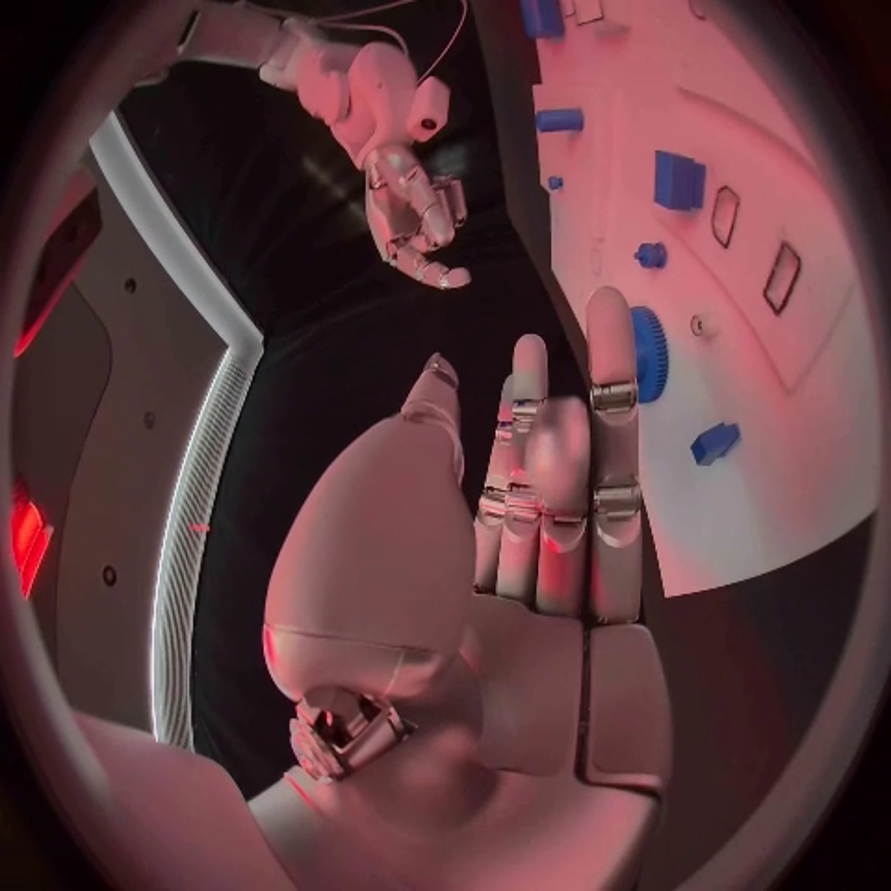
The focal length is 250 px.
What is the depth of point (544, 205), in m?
0.309
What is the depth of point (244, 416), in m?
1.170
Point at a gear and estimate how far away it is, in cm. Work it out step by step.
Location: (648, 355)
Endpoints: (647, 307), (656, 400)
Size in the image = √((656 − 647)² + (400 − 307)²) = 93 px
Actual size ≈ 5.7 cm
Depth = focal length × actual size ÷ size in the image = 250 × 5.7 ÷ 93 = 15.3 cm
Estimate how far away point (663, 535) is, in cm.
16.6
